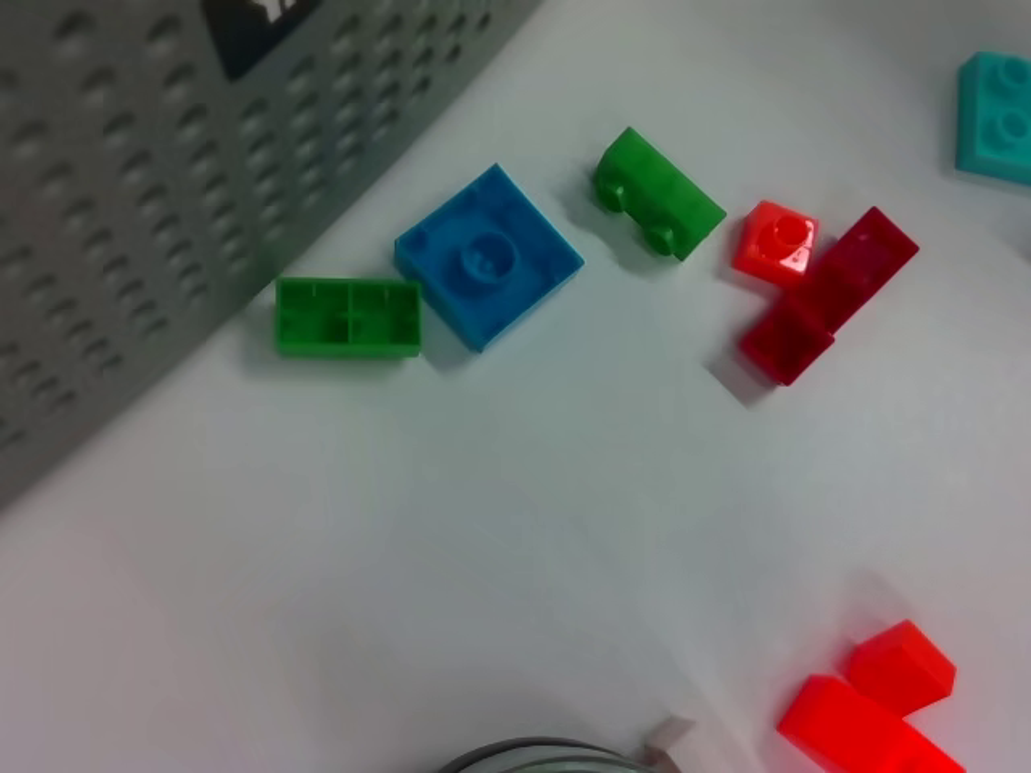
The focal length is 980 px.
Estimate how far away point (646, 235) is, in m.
0.243
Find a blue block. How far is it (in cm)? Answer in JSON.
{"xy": [488, 256], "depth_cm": 23.0}
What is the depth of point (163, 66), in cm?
12.5
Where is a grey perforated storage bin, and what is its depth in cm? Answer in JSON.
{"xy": [181, 153], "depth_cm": 14.4}
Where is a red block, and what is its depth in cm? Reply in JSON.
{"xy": [896, 667], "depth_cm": 21.6}
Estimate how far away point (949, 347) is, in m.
0.253
